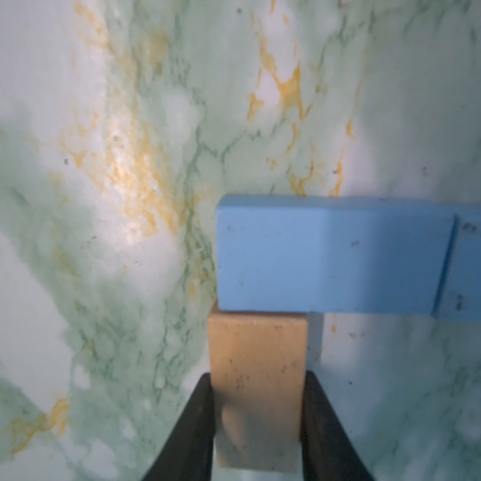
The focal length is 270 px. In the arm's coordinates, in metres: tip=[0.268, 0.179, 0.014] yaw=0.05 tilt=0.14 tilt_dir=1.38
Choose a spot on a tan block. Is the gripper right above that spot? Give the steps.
Tan block: pixel (257, 366)
Going straight down, the gripper lands at: (248, 388)
Error right in the image: about 0.003 m
Error up in the image: about 0.017 m
Image right, in the arm's axes = (cos(yaw), sin(yaw)) = (cos(0.05), sin(0.05)) = (0.999, 0.050)
Image up, in the arm's axes = (-sin(yaw), cos(yaw)) = (-0.050, 0.999)
Move = error right * image right + error up * image up = 0.003 * (0.999, 0.050) + 0.017 * (-0.050, 0.999) = (0.002, 0.017) m
Target = tip + move = (0.268, 0.179) + (0.002, 0.017) = (0.270, 0.196) m
Length of the move = sqrt(0.002^2 + 0.017^2) = 0.017 m
Lined up (within 0.02 m)? 0.017 < 0.02, so yes
